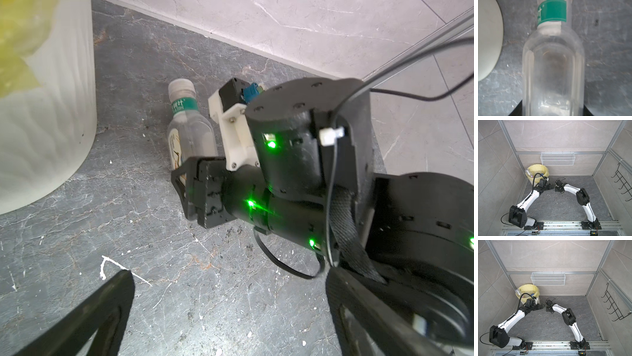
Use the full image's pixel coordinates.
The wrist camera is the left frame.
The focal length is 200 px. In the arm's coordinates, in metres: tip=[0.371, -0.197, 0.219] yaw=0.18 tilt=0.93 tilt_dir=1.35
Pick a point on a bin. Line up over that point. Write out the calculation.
Bin: at (39, 139)
Where the gripper would land: (158, 263)
Gap right in the image ≈ -0.109 m
Gap up in the image ≈ 0.082 m
Image right, in the arm's axes = (cos(yaw), sin(yaw)) = (cos(0.18), sin(0.18)) = (0.984, 0.179)
Image up, in the arm's axes = (-sin(yaw), cos(yaw)) = (-0.179, 0.984)
Move = gap right * image right + gap up * image up = -0.109 * (0.984, 0.179) + 0.082 * (-0.179, 0.984) = (-0.122, 0.061) m
Goal = tip + move = (0.371, -0.197) + (-0.122, 0.061) = (0.249, -0.136) m
Distance to move = sqrt((-0.122)^2 + 0.061^2) = 0.136 m
Lined up already (within 0.02 m)? 0.136 >= 0.02, so no
